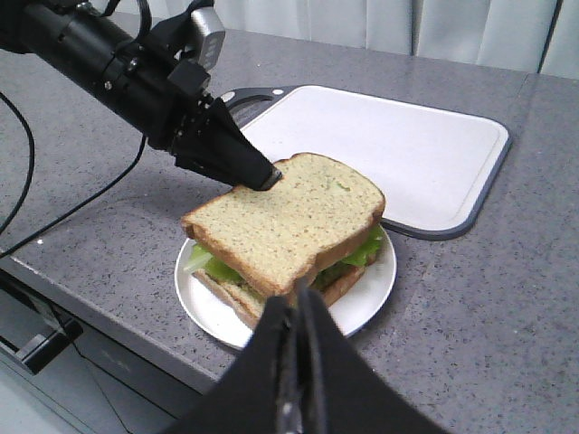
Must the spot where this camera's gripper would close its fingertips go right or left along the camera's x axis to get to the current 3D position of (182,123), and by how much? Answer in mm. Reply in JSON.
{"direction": "left", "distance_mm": 82}

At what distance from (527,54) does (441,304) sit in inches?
19.53

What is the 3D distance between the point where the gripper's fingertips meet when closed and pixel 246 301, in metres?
0.229

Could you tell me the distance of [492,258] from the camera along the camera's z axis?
1.270ft

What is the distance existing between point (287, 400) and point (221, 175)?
0.313 m

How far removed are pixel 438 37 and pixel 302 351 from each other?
2.426 feet

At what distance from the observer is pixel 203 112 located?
33.4 cm

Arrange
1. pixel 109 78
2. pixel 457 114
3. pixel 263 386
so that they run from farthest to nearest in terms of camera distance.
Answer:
1. pixel 457 114
2. pixel 109 78
3. pixel 263 386

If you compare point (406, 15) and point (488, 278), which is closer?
point (488, 278)

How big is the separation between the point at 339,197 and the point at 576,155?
31.5 cm

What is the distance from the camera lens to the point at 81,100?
0.697 m

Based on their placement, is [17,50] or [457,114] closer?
[17,50]

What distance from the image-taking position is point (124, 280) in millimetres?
393

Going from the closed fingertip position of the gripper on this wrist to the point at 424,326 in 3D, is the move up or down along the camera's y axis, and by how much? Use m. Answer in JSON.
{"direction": "down", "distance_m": 0.059}

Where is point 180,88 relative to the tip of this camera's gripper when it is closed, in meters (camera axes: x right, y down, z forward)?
(-0.074, -0.111, 0.183)

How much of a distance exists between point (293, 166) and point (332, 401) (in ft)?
1.130

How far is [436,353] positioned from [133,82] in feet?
0.956

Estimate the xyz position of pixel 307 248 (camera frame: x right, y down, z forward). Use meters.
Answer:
(0.014, 0.029, 0.311)

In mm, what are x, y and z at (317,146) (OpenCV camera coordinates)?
(37, -73, 539)

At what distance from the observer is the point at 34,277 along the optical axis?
41.4cm

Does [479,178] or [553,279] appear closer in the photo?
[553,279]

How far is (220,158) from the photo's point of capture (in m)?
0.353

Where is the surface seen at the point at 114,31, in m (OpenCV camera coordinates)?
(-0.128, -0.130, 0.334)

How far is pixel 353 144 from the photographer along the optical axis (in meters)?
0.536

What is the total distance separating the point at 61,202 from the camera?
1.611ft

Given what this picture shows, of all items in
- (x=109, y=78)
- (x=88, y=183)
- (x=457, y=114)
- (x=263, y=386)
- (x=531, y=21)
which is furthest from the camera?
(x=531, y=21)

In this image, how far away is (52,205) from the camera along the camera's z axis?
1.600 feet
